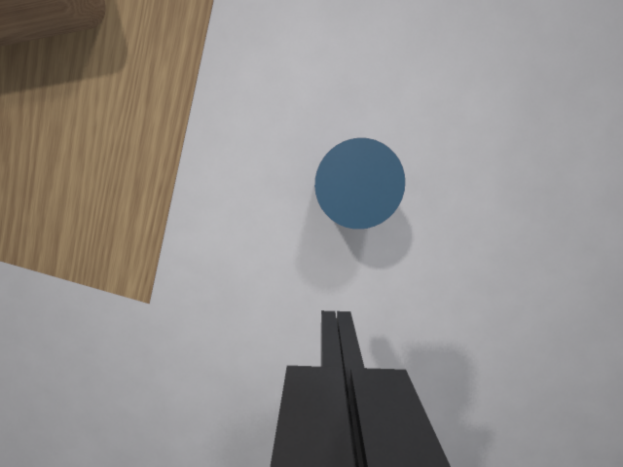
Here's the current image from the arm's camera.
| range to the cylinder at 359,183 | 17.4 cm. |
| camera range to the spot at 228,379 | 29.2 cm. |
| depth of the spot at 505,342 | 27.9 cm. |
| Euclidean distance the spot at 211,333 to the cylinder at 359,183 | 20.5 cm. |
| the spot at 57,456 distance from viewpoint | 31.3 cm. |
| viewer distance to the spot at 469,264 | 26.6 cm. |
| Euclidean the spot at 57,456–the spot at 105,68 | 38.6 cm. |
| the spot at 469,264 to the spot at 228,379 straight line | 25.1 cm. |
